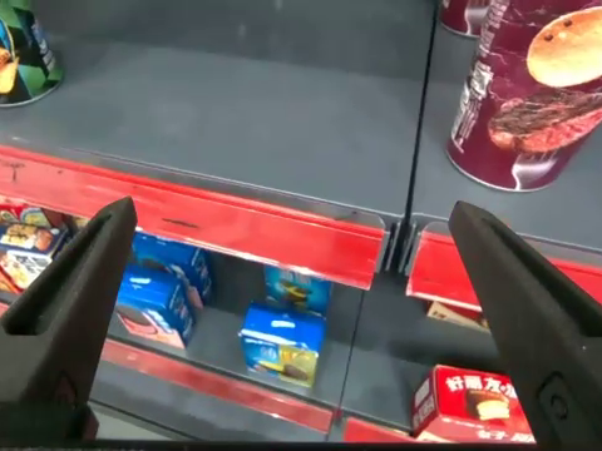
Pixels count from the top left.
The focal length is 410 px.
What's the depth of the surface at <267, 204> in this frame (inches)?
around 9.8 inches
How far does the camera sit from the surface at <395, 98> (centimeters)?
around 29.8 centimeters
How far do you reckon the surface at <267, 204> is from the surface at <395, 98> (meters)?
around 0.128 meters
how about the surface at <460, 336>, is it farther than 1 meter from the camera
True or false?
false
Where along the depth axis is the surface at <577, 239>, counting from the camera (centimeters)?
around 22.2 centimeters
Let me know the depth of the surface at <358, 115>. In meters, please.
around 0.286 meters
